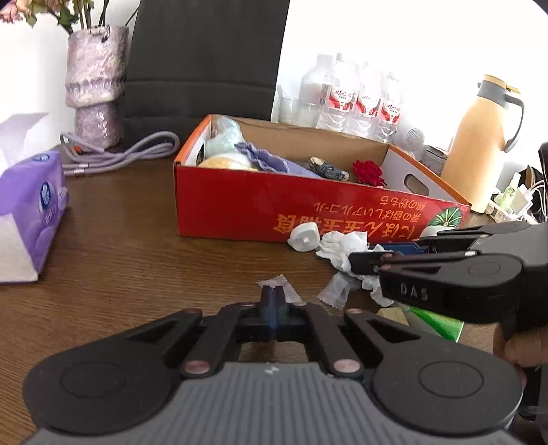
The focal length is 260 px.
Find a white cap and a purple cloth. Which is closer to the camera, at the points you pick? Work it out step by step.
White cap: pixel (305, 235), depth ≈ 22.5 cm
Purple cloth: pixel (261, 158), depth ≈ 29.0 cm
Comparison: 22.5 < 29.0
Answer: white cap
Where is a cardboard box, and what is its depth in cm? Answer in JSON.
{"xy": [229, 204], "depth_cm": 20.8}
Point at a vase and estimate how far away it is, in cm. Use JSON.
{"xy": [96, 56], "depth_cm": 27.4}
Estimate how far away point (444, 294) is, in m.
0.097
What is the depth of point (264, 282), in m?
0.194
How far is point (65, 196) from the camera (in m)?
0.217
